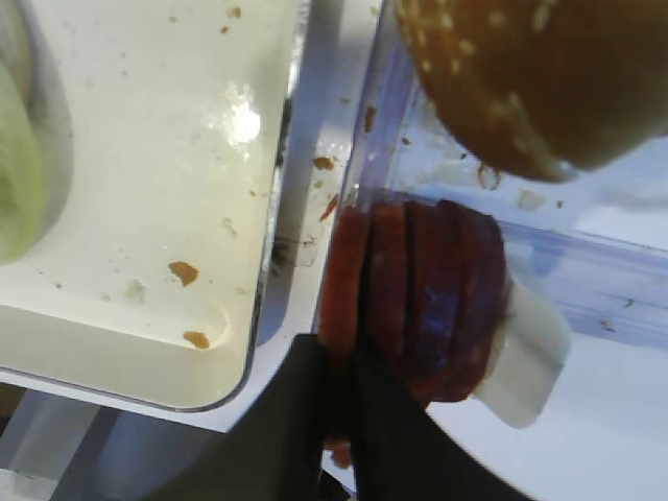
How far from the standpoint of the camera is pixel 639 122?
0.067m

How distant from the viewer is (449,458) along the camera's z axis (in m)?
0.071

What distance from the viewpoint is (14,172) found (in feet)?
0.535

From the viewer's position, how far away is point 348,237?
12.3 centimetres

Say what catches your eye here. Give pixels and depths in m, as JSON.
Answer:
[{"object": "meat patties", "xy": [419, 304], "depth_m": 0.125}]

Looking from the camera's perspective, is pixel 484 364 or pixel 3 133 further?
pixel 3 133

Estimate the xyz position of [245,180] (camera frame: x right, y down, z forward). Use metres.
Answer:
(-0.031, -0.019, 0.175)

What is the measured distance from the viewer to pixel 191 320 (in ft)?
0.675

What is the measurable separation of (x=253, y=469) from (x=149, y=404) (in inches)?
5.64

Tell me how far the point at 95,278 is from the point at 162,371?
45mm

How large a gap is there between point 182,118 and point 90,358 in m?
0.104

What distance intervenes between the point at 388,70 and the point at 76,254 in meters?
0.135

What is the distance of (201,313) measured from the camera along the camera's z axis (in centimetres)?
20.4

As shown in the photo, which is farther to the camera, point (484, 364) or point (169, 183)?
point (169, 183)

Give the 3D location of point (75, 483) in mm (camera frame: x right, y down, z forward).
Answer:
(-220, 210, 432)

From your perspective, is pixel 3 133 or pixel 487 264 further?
pixel 3 133

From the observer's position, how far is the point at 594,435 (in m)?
0.213

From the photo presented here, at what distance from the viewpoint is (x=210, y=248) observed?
189mm
